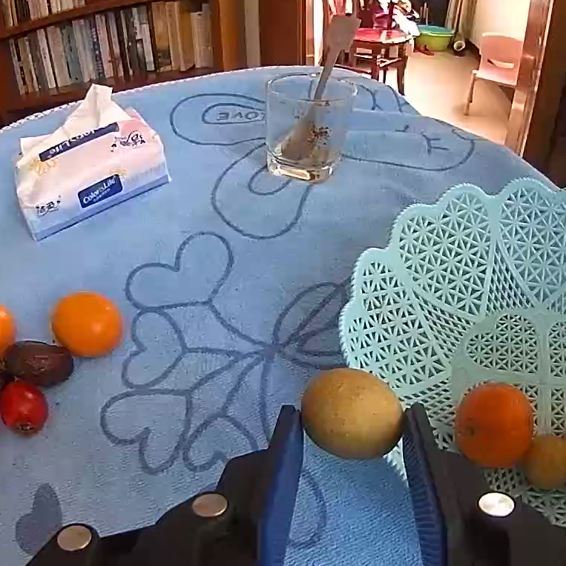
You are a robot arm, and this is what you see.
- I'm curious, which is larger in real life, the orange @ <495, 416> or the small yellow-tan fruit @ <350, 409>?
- the orange
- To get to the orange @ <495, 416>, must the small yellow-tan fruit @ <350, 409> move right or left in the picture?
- right
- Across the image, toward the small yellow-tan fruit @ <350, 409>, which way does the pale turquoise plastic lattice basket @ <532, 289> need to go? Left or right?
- left
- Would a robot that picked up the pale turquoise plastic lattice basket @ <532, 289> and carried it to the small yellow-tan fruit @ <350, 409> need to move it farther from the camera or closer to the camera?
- closer
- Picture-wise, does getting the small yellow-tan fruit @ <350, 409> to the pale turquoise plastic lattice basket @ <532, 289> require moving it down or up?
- up
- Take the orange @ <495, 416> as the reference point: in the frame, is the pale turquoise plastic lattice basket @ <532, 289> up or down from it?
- up
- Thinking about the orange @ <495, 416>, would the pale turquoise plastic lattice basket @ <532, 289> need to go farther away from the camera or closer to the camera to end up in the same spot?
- closer
